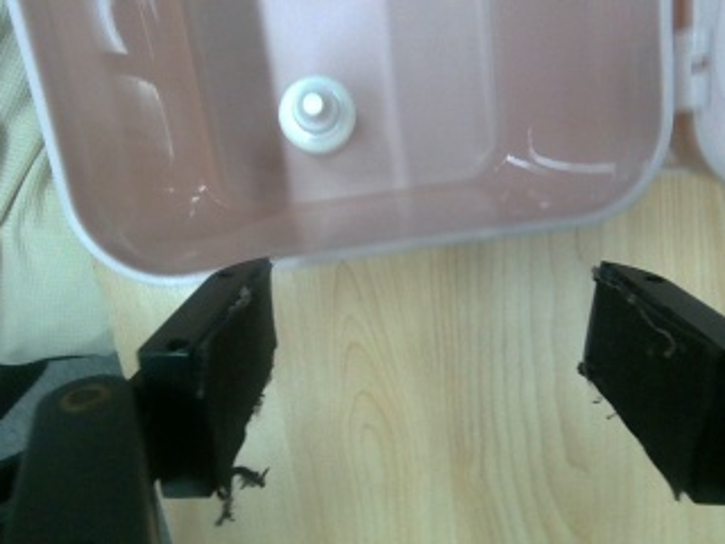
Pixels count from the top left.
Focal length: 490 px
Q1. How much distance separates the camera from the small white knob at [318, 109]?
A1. 24.0 centimeters from the camera.

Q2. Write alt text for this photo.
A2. A small round white object sits in an open pinkish plastic container on a light wood-grain surface.

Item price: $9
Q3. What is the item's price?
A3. The item's price is $9.

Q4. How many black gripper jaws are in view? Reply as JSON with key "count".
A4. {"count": 2}

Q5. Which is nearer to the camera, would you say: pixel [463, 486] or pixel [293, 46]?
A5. Pixel [293, 46], I think.

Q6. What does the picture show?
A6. Seen from above, two black gripper jaws are over a wood-grain surface beside an open pinkish container with a small white object inside.

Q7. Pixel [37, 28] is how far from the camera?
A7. The depth is 11.9 centimeters.

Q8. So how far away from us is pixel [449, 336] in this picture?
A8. Estimated at 27.2 centimeters.

